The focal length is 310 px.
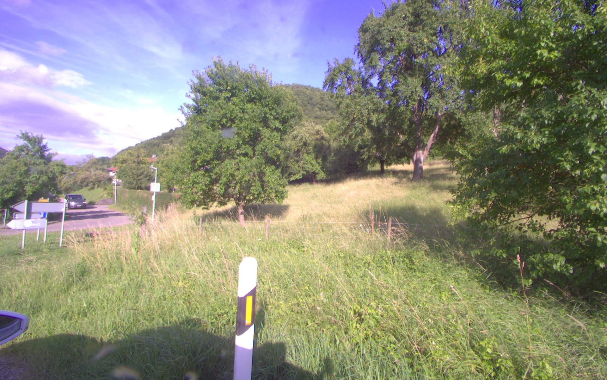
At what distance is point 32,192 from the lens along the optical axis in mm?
22027

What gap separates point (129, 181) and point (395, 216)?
44356mm

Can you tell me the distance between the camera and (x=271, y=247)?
302 inches

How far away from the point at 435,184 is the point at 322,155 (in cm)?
1662

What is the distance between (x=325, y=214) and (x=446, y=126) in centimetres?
2093

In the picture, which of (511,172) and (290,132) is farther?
(290,132)

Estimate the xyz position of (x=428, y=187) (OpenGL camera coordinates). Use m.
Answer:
(8.47, 0.52, -21.10)

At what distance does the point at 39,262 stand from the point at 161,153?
65.6 metres

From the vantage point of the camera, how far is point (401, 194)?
744 inches

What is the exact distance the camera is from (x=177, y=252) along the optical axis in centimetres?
783

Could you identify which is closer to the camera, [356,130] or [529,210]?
[529,210]

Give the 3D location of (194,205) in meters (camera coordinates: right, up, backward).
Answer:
(-4.91, -0.43, -13.94)

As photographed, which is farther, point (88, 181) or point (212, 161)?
point (88, 181)

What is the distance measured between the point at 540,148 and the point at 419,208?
12.2 m

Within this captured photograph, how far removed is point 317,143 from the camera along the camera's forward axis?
36.2m

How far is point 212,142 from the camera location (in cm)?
1333

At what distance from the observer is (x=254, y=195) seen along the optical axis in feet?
46.8

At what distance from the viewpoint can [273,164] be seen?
16.5 meters

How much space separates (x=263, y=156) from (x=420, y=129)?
651 inches

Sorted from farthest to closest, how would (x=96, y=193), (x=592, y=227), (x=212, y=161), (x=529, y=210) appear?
(x=96, y=193) > (x=212, y=161) > (x=529, y=210) > (x=592, y=227)

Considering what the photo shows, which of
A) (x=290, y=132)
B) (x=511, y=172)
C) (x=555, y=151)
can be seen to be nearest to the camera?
(x=555, y=151)

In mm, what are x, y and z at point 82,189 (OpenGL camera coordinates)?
(-47515, 1226, -66641)

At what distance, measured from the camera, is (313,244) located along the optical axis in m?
7.52
